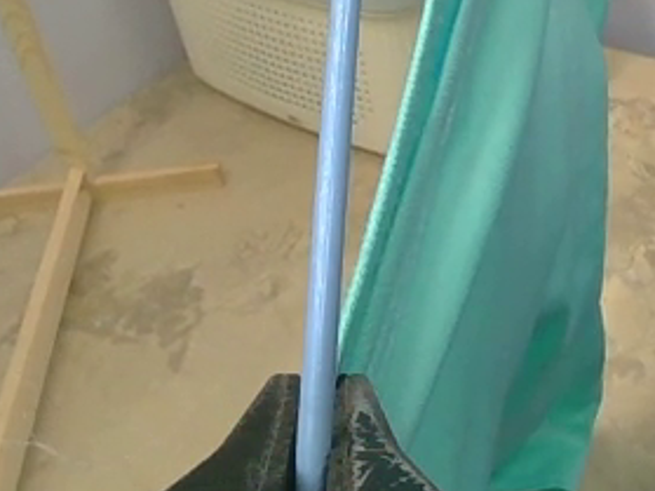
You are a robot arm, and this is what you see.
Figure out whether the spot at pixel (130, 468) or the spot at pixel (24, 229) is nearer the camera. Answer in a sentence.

Weighing the spot at pixel (24, 229) against the spot at pixel (130, 468) for camera distance, the nearer is the spot at pixel (130, 468).

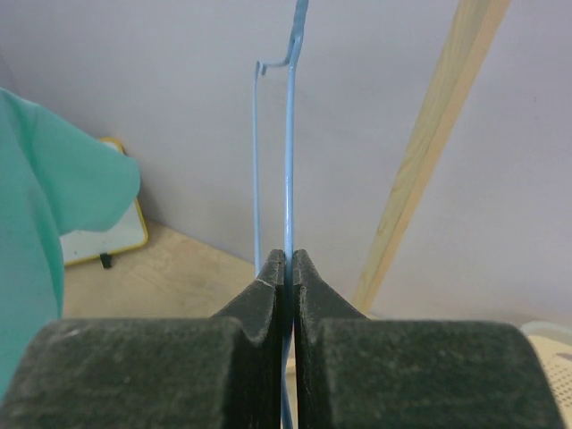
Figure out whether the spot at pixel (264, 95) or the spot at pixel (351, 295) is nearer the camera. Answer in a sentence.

Weighing the spot at pixel (351, 295) against the spot at pixel (264, 95) for camera distance, the nearer is the spot at pixel (264, 95).

